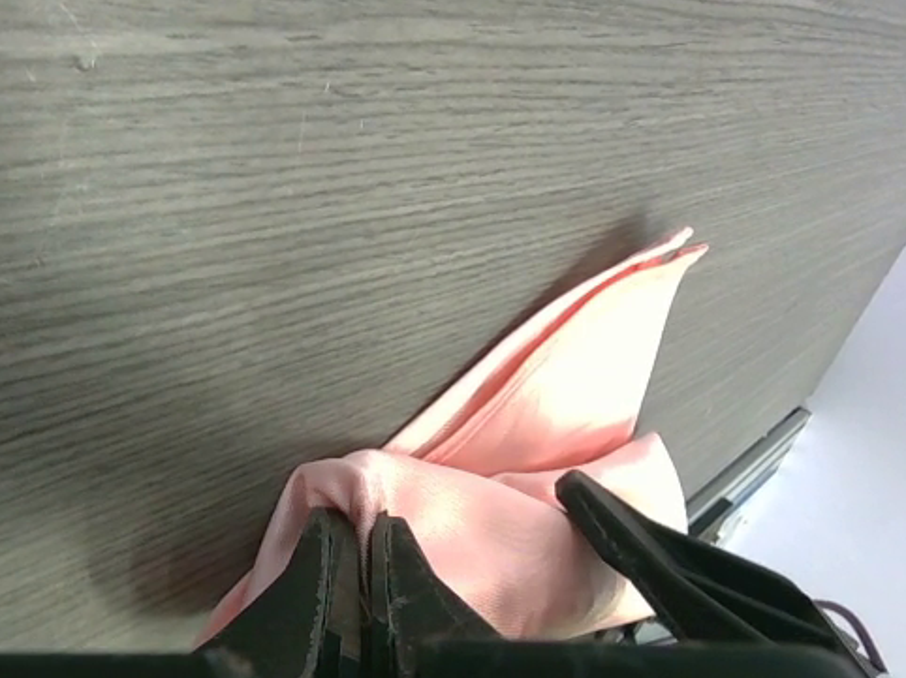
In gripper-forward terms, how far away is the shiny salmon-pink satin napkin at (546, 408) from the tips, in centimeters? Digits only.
5.7

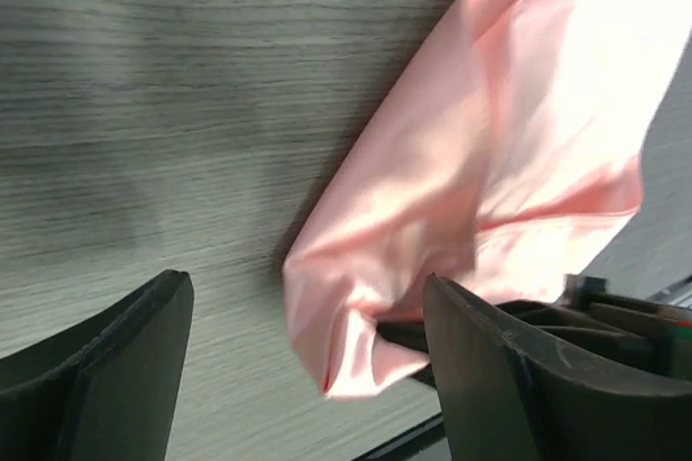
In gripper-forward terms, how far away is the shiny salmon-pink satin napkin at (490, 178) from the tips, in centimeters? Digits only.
8.3

